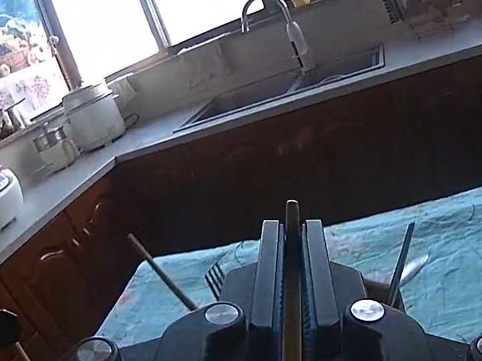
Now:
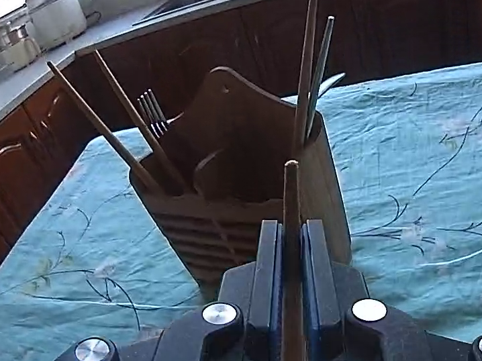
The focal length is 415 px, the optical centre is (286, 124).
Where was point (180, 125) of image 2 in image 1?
hidden
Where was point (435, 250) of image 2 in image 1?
out of view
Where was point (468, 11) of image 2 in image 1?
out of view
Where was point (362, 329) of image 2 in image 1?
on the gripper
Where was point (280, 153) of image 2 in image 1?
hidden
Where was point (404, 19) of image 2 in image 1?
[446, 115]
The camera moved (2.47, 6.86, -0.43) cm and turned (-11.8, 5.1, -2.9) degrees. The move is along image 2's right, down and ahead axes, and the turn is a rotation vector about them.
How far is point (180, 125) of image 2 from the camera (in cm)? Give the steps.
Match in image 1: hidden, so can't triangulate
Depth ≈ 34.5 cm
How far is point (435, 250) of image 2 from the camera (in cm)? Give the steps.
Match in image 1: out of view, so can't triangulate
Depth ≈ 32.5 cm
